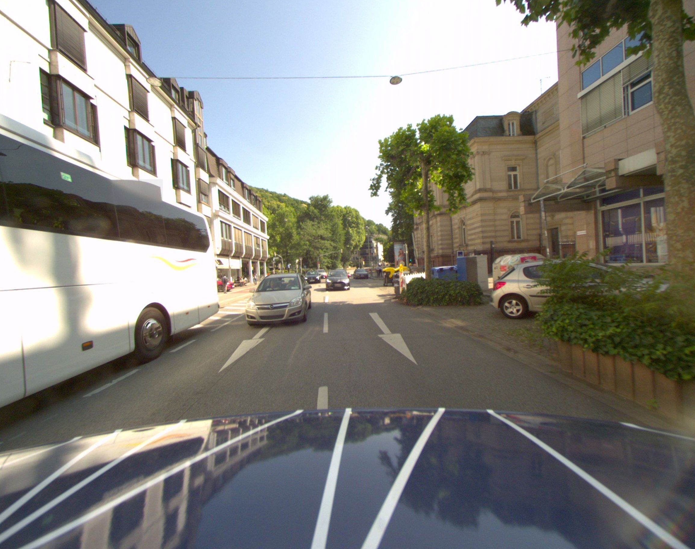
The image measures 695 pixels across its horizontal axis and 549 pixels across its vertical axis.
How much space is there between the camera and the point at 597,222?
41.0 ft

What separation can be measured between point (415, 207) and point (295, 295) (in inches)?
260

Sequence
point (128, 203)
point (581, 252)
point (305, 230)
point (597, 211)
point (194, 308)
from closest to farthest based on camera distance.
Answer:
point (128, 203), point (194, 308), point (597, 211), point (581, 252), point (305, 230)

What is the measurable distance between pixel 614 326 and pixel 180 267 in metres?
7.97

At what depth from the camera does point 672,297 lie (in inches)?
103

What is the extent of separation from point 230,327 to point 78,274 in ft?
17.6

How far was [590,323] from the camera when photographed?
3.71 meters

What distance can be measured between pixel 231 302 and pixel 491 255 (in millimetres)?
19359

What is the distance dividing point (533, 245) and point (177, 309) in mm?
27772

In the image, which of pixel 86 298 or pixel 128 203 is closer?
pixel 86 298

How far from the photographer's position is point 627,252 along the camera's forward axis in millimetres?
11997

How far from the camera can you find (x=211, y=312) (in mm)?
8007

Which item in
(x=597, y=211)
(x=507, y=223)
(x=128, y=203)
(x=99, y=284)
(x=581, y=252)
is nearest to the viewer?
(x=99, y=284)

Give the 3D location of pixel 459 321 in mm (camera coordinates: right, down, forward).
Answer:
(3278, 1354, 8021)

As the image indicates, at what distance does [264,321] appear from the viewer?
735cm

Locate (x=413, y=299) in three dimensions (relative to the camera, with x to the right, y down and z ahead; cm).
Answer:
(259, 97, 1079)

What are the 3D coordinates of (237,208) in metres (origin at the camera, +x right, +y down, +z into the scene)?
(-13.76, -8.35, 34.69)

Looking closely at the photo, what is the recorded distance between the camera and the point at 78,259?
153 inches

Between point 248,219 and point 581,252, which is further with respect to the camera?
point 248,219

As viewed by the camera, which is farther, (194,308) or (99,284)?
(194,308)

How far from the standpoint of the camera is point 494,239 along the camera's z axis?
24.4 m

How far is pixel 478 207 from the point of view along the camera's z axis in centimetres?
2451

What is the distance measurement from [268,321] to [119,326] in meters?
3.33
